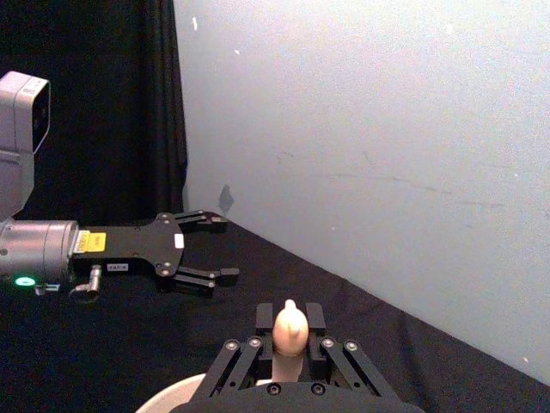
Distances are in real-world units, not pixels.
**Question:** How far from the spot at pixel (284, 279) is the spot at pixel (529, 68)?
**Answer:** About 40.2 cm, straight-line.

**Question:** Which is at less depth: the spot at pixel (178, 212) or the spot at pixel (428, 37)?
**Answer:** Pretty sure it's the spot at pixel (428, 37).

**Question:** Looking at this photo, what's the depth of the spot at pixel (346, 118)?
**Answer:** Maybe 50.1 cm.

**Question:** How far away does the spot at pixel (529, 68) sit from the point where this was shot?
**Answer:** Roughly 32.4 cm from the viewpoint.

